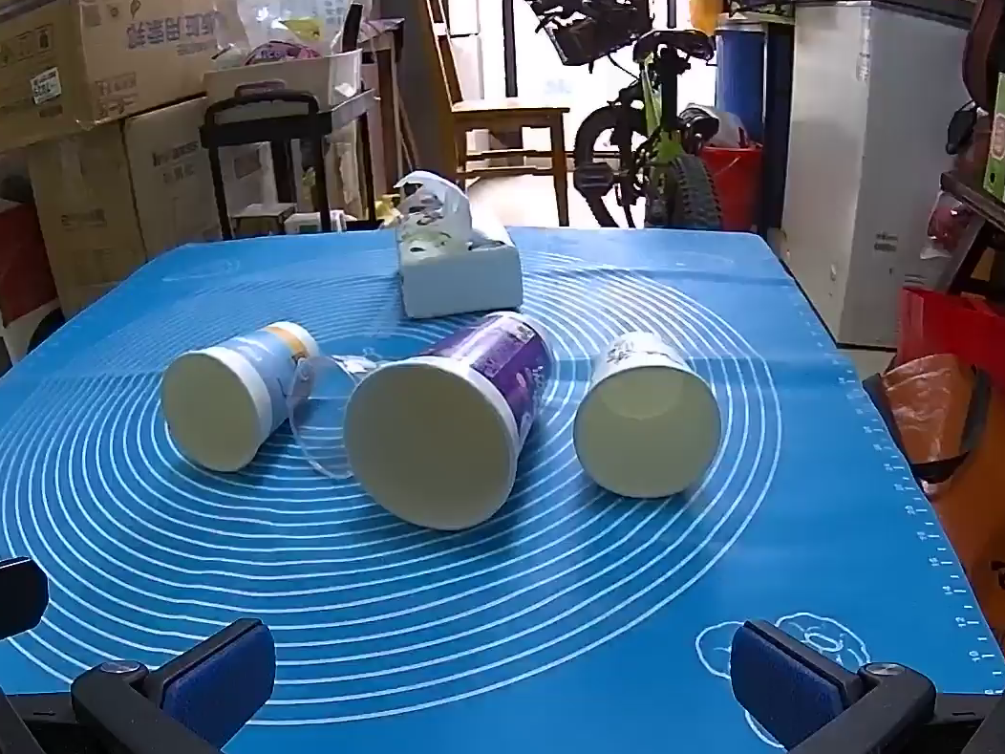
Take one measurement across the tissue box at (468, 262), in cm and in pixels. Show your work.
Physical span ≈ 9.0 cm
Edges: (400, 269), (519, 257)
Span in pixels = sqrt((519 - 400)^2 + (269 - 257)^2) = 120 px
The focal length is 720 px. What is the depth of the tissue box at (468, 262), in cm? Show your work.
Distance from the camera = focal length * physical span / span in pixels = 720 * 9.0 / 120 = 54.0 cm
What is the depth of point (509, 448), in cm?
30.3
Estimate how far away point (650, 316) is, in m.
0.53
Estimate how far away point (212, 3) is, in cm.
92.1
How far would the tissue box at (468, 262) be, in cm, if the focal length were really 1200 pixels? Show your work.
Distance from the camera = focal length * physical span / span in pixels = 1200 * 9.0 / 120 = 90.0 cm
